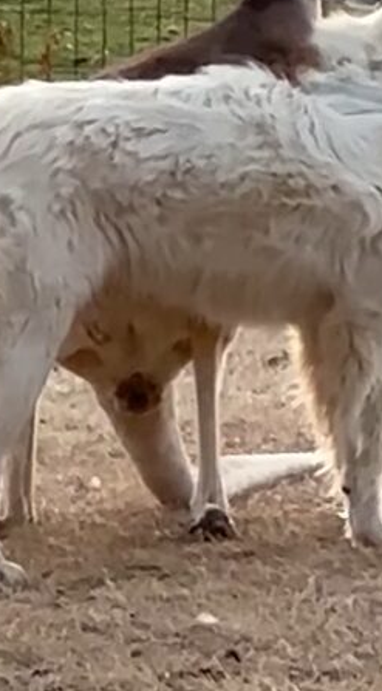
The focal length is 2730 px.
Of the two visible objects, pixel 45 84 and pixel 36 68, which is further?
pixel 36 68

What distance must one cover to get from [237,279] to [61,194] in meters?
0.46

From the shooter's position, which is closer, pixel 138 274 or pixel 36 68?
pixel 138 274

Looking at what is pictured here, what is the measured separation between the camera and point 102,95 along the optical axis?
5.76 meters

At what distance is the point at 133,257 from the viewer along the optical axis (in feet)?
18.9

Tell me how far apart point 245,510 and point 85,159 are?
3.30ft

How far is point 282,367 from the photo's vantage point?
757 cm

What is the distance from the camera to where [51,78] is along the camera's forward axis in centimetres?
938

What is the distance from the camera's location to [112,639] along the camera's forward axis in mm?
5017

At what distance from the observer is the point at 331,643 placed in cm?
497

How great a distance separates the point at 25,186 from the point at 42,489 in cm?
98

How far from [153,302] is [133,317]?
0.08 m

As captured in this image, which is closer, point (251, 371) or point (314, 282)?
point (314, 282)

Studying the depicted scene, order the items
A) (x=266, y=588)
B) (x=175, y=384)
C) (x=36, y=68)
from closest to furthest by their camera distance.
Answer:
(x=266, y=588) < (x=175, y=384) < (x=36, y=68)

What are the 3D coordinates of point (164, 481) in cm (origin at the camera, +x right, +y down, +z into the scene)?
(-6, 31, 619)

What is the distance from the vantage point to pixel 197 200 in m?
5.70

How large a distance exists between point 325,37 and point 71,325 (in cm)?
98

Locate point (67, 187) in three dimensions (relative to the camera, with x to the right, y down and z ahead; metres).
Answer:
(-0.25, -0.32, 5.60)

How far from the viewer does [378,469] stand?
5.90m

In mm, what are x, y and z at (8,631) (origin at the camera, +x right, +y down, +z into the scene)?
(-336, 526, 5048)

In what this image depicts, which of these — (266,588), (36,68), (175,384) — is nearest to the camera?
(266,588)

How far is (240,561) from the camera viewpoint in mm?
5627

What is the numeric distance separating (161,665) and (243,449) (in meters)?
1.88
